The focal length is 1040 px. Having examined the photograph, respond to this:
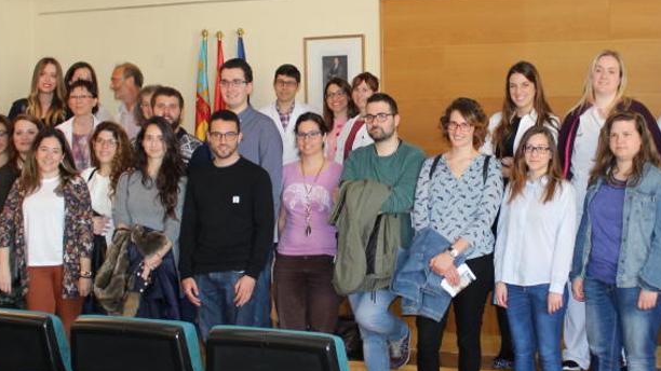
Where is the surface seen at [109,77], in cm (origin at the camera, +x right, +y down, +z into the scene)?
(-187, -92, 898)

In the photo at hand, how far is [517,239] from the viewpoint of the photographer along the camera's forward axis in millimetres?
4769

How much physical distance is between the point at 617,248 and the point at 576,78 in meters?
2.78

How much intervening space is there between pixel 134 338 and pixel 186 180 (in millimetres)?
2120

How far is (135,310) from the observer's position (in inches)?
211

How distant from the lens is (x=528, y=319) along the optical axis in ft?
15.8

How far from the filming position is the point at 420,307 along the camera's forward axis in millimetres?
4866

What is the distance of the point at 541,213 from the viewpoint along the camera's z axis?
15.4 ft

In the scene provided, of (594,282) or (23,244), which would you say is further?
(23,244)

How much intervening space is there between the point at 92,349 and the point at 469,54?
4.71 meters

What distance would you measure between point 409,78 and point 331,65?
2.08 ft

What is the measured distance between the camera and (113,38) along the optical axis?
352 inches

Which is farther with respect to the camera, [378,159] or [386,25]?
[386,25]

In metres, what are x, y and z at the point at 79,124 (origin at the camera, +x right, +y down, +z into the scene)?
(-1.51, -0.37, 6.37)

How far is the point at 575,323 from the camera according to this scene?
529 cm

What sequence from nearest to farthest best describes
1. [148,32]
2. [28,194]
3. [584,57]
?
[28,194], [584,57], [148,32]

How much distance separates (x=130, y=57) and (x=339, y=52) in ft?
6.55

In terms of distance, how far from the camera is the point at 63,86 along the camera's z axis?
6.72 meters

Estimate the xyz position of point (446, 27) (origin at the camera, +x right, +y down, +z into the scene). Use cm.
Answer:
(84, -115, 760)

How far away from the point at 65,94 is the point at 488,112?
290 centimetres

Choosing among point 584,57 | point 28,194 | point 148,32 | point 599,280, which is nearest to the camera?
point 599,280

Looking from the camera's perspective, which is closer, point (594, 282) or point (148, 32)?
point (594, 282)

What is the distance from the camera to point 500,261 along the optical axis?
15.8 feet
